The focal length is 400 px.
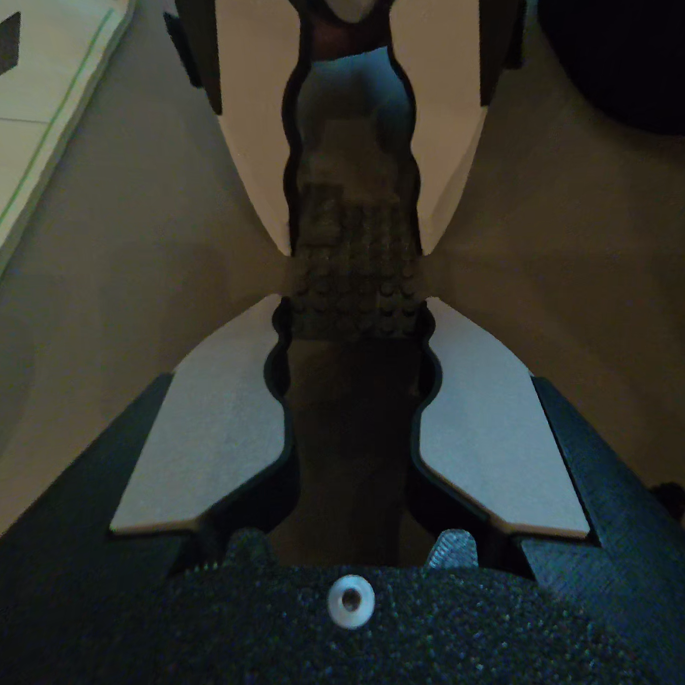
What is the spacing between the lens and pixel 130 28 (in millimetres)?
219

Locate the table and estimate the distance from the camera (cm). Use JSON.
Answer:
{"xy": [601, 316], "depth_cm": 15.0}

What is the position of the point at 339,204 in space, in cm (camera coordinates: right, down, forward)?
(-0.1, -5.9, 16.5)

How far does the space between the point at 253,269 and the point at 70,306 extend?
0.263ft

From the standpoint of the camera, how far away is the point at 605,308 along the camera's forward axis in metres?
0.151

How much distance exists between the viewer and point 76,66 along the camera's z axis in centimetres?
21.0

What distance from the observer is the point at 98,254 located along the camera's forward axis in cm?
18.1

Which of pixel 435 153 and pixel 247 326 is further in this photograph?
pixel 435 153

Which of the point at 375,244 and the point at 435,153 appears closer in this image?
the point at 435,153

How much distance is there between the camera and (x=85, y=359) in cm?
16.8

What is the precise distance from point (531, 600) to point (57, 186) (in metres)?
0.241

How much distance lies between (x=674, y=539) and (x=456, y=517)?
33mm

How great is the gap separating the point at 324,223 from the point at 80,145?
14.0 cm

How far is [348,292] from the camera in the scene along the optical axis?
0.500 feet

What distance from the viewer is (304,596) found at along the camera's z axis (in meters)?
0.051

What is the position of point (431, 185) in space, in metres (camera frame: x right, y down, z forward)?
(0.032, -0.056, 0.137)

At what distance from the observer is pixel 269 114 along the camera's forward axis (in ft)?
0.429

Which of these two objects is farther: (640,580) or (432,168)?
(432,168)
